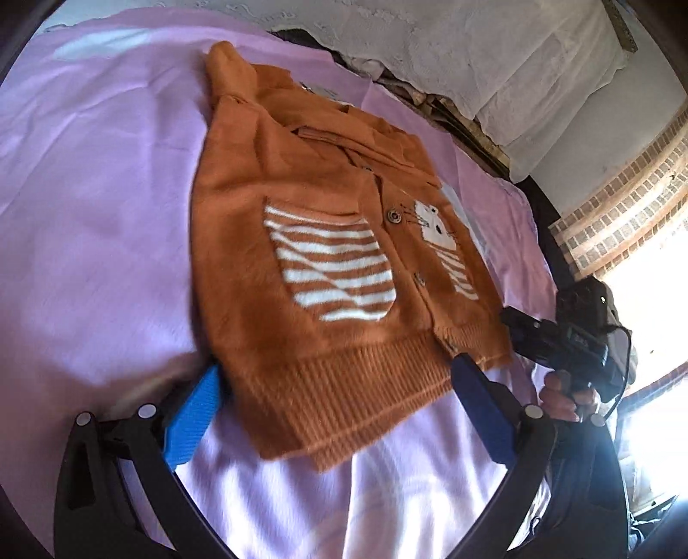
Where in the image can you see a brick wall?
(624, 207)

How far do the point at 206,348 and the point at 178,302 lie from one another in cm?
2.1

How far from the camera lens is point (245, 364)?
9.0cm

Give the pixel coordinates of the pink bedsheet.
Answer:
(86,194)

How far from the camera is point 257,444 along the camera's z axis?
81 mm

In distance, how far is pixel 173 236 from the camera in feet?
0.32

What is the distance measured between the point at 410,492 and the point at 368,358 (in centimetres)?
7.8

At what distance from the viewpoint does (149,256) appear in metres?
0.09

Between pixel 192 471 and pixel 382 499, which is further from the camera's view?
pixel 382 499

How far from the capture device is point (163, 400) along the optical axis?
6.6 centimetres

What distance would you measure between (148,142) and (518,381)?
0.36m

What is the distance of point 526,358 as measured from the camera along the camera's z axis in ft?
0.81

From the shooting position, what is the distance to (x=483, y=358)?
186 mm

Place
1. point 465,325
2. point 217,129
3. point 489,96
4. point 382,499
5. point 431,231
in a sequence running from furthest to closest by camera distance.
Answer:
point 489,96
point 431,231
point 465,325
point 217,129
point 382,499

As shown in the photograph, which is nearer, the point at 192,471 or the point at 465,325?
the point at 192,471

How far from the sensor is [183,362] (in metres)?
0.08

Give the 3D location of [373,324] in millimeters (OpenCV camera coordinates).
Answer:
(18, 22, 142)

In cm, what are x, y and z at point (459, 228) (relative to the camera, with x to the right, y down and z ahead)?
(14.2, -6.6, 29.3)

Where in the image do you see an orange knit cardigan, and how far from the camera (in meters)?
[327,267], 0.143 meters

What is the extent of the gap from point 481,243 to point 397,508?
36.0 cm
